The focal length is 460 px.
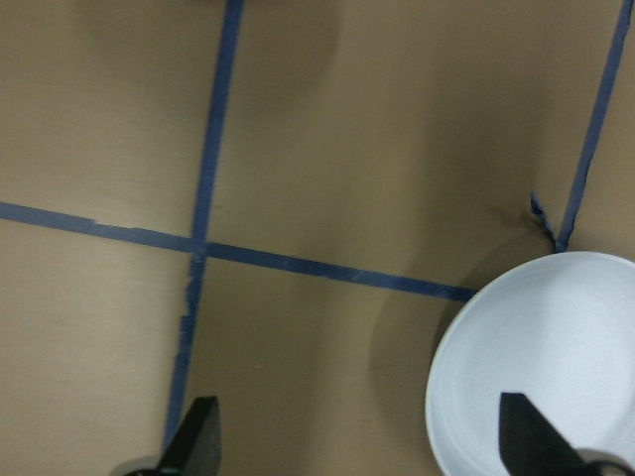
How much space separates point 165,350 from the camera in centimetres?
30.1

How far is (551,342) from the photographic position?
1.080 feet

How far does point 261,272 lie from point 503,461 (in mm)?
189

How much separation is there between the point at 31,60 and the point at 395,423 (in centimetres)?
32.8

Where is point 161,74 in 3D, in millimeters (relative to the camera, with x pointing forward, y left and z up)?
(274, 95, 98)

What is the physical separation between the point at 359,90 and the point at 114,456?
0.953ft

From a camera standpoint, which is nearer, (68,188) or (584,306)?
(68,188)

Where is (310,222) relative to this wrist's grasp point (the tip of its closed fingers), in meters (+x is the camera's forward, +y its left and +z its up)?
(0.138, 0.019, 0.069)

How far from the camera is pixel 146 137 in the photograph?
0.915 ft

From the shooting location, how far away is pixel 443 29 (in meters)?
0.289

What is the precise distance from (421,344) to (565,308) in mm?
106

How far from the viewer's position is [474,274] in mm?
316

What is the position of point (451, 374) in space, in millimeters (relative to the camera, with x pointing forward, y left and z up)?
(320, -92, -94)

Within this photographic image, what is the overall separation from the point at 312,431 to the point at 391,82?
0.241 m

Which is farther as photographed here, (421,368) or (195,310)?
(421,368)

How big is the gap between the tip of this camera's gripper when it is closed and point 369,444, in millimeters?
191

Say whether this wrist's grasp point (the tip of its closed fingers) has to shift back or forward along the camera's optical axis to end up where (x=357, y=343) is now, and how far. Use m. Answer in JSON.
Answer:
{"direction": "forward", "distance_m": 0.154}

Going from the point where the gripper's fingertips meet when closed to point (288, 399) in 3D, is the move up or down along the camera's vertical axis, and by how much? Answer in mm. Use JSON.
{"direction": "down", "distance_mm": 52}

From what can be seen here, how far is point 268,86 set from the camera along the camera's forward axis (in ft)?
0.926

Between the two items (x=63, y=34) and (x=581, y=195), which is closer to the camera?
(x=63, y=34)

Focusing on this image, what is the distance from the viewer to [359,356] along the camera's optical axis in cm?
31.6

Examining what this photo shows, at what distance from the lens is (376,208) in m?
0.302

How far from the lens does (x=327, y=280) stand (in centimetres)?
30.5

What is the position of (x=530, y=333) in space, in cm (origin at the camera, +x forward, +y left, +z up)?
(32.6, -14.9, -6.7)

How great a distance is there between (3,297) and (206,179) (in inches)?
5.73
